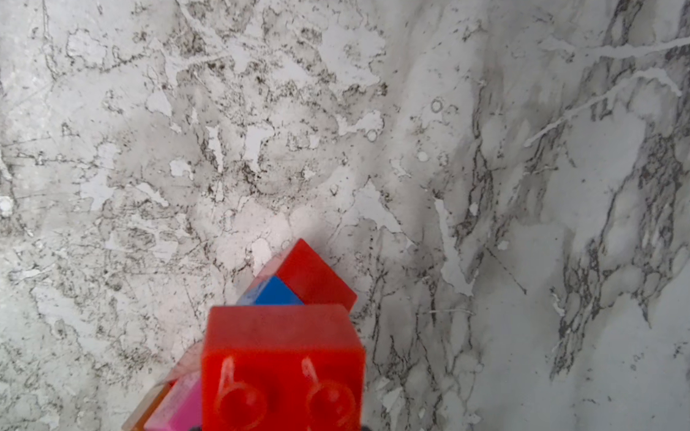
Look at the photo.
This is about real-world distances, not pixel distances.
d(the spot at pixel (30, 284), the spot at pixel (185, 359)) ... 7.2 cm
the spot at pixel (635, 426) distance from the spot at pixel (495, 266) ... 13.2 cm
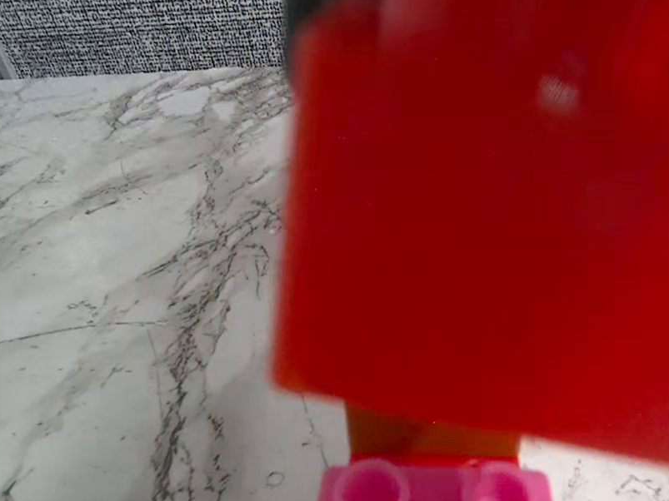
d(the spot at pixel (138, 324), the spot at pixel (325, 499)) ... 16.3 cm
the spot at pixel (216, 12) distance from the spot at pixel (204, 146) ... 28.2 cm
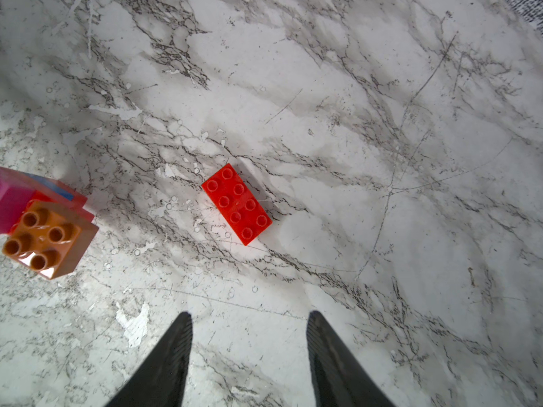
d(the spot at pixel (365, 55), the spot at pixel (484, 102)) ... 14.9 cm
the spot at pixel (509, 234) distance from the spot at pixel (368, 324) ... 18.6 cm
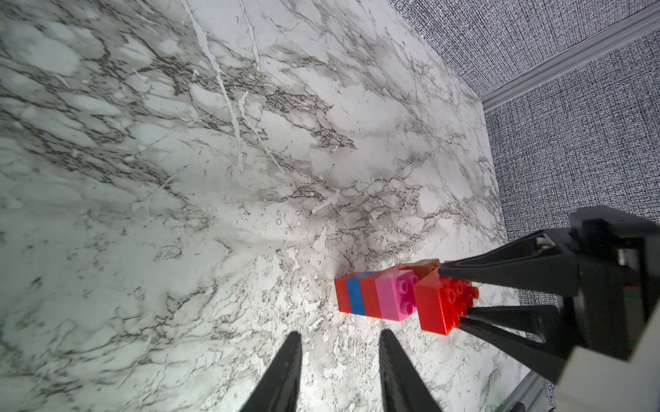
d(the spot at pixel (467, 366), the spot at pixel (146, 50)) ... 52.2 cm
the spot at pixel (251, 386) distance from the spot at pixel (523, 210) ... 77.0 cm
